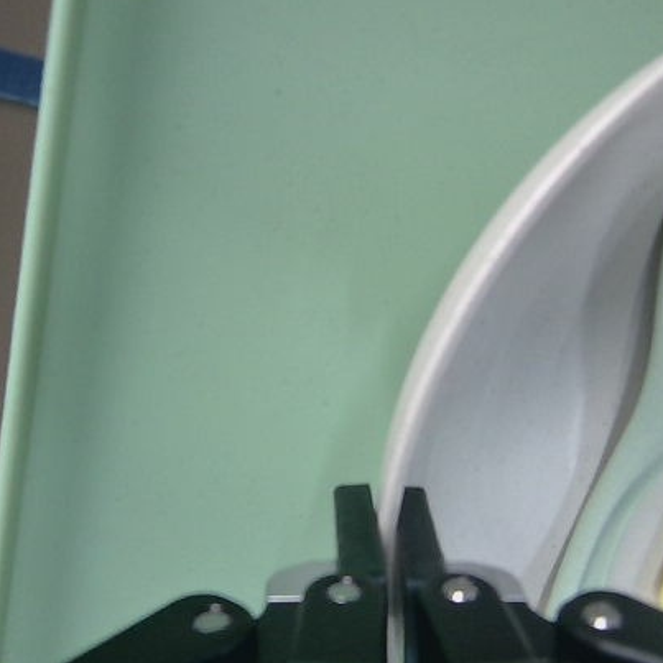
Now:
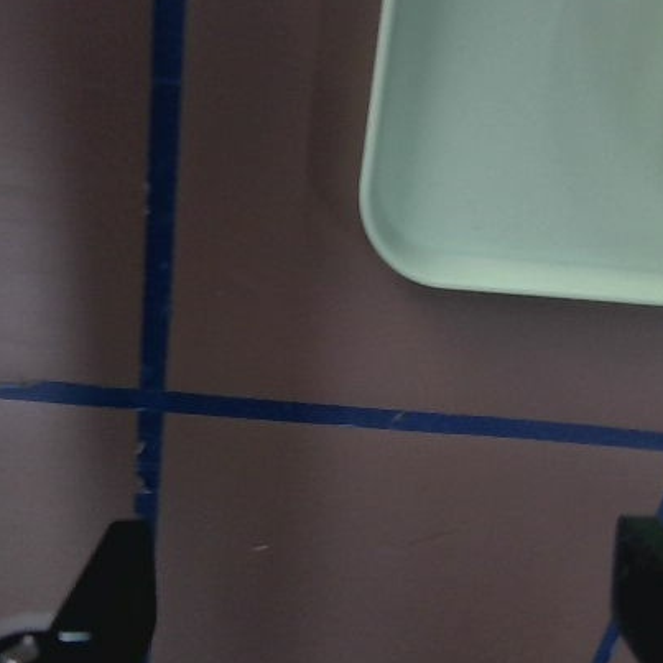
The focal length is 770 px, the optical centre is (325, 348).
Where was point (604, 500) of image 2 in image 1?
out of view
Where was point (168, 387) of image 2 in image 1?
out of view
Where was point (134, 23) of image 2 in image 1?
out of view
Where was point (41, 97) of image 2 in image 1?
out of view
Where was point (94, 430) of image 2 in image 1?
out of view
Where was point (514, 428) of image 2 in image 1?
out of view
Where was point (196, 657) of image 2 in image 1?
out of view
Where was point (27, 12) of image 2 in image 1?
out of view
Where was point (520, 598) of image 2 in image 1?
out of view
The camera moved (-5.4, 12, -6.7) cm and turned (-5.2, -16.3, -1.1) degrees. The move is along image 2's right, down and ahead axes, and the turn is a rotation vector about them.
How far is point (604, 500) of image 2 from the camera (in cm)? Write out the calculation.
Same point in image 1: out of view, so can't triangulate
Depth by eye: about 35.6 cm
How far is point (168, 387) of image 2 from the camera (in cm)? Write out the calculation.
Same point in image 1: out of view, so can't triangulate
Depth by eye: about 30.1 cm
